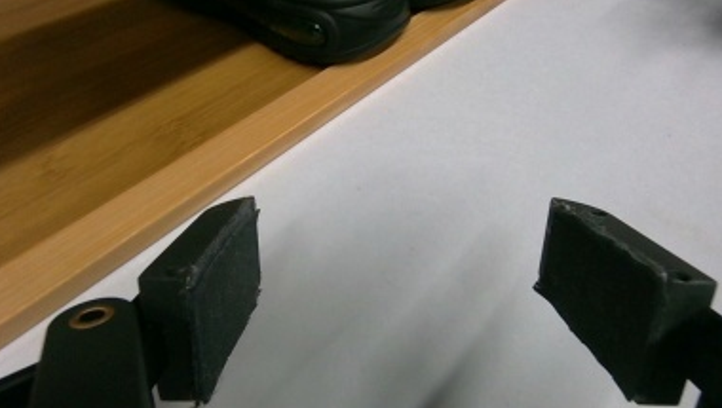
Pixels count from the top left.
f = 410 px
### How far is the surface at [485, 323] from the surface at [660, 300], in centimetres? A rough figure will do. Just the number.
8

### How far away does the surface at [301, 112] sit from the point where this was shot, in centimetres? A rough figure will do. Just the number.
18

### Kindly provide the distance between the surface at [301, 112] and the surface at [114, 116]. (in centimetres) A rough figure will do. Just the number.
8

